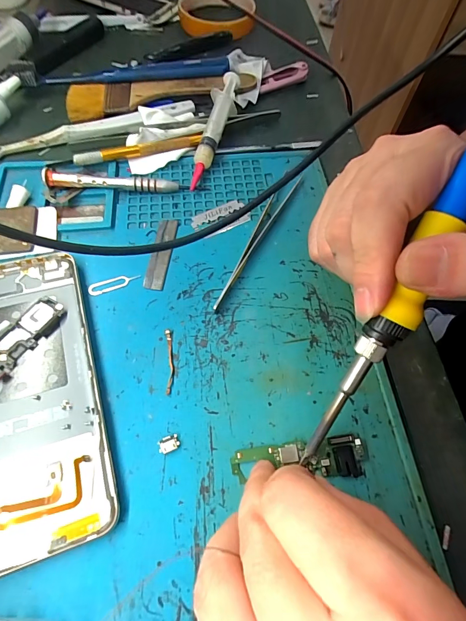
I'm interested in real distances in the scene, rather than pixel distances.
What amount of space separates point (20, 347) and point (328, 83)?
0.338 metres

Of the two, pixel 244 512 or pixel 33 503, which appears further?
pixel 33 503

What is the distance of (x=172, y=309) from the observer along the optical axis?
21.2 cm

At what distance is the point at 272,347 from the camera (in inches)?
7.93

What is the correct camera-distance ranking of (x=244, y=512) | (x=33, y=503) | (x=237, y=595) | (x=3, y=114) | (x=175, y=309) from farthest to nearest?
(x=3, y=114), (x=175, y=309), (x=33, y=503), (x=244, y=512), (x=237, y=595)

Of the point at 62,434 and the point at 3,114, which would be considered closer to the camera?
the point at 62,434

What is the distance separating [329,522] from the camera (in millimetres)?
93

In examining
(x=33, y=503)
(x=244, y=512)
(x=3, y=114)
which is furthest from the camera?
(x=3, y=114)

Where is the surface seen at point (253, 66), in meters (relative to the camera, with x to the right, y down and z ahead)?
(0.018, -0.224, 0.314)

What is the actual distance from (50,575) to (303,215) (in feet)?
0.805

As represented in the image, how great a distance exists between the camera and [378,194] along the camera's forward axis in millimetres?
128

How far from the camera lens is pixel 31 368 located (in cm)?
18.9

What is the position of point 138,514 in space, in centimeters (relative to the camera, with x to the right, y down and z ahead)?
(-4.5, 9.6, 16.2)

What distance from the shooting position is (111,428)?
17.9 cm

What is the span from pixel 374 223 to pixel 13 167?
266mm

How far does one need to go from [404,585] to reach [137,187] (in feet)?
0.832

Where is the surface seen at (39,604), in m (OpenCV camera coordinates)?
(-0.082, 0.125, 0.145)

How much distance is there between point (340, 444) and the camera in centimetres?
17.4

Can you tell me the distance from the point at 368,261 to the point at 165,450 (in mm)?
131

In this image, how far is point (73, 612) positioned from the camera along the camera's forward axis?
5.72 inches

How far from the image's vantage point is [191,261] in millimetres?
227

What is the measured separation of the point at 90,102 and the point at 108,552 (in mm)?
321

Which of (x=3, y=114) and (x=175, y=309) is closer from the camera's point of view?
(x=175, y=309)
